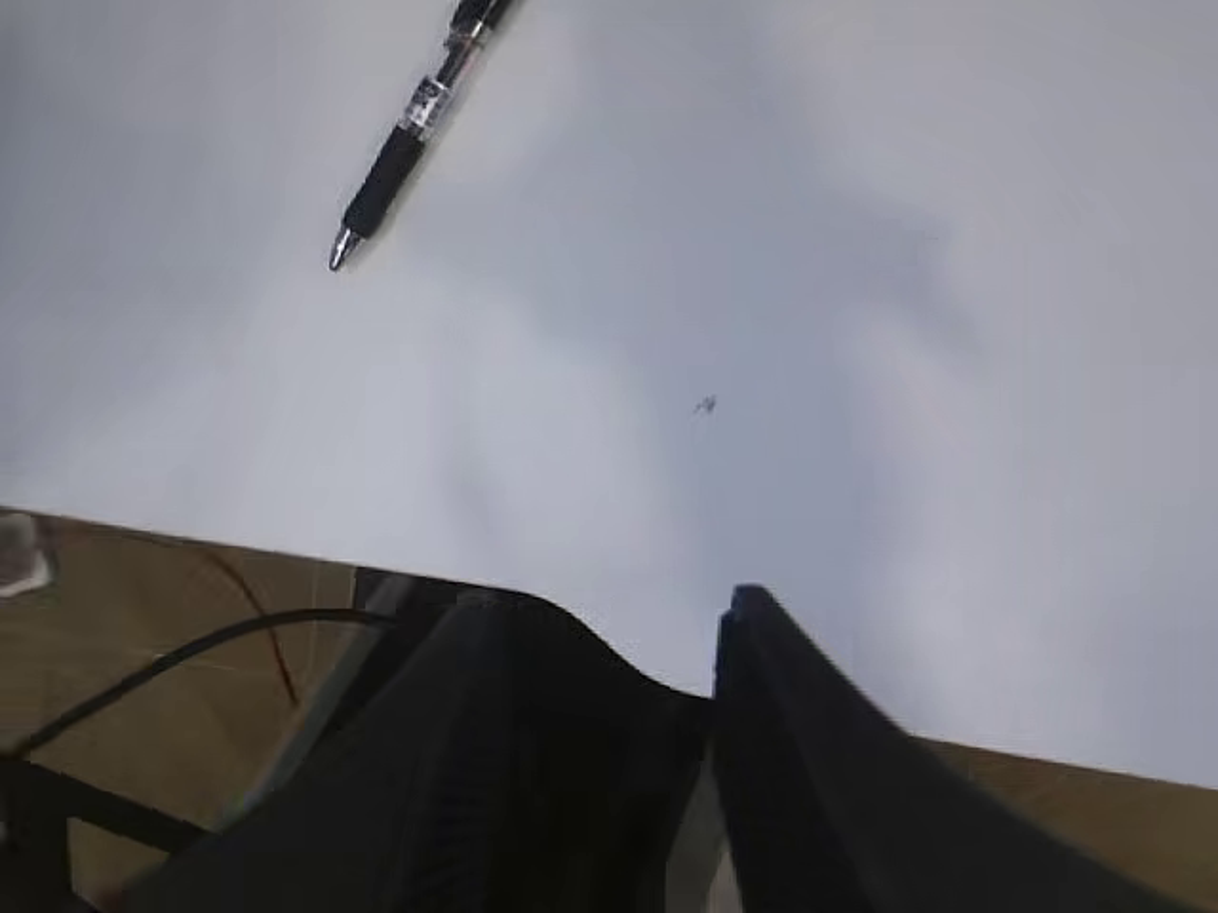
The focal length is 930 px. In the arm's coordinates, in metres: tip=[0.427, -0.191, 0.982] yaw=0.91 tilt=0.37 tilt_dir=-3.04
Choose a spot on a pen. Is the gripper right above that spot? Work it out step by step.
Pen: at (404, 151)
Where the gripper would land: (742, 407)
Offset right in the image ≈ -0.115 m
Offset up in the image ≈ 0.083 m
Image right, in the arm's axes = (cos(yaw), sin(yaw)) = (cos(0.91), sin(0.91)) = (0.614, 0.790)
Image up, in the arm's axes = (-sin(yaw), cos(yaw)) = (-0.790, 0.614)
Move = offset right × image right + offset up × image up = -0.115 × (0.614, 0.790) + 0.083 × (-0.790, 0.614) = (-0.136, -0.040) m
New position = tip + move = (0.427, -0.191) + (-0.136, -0.040) = (0.291, -0.231) m
Distance to move = √((-0.136)² + (-0.040)²) = 0.142 m
Lined up (within 0.02 m)? 0.142 ≥ 0.02, so no
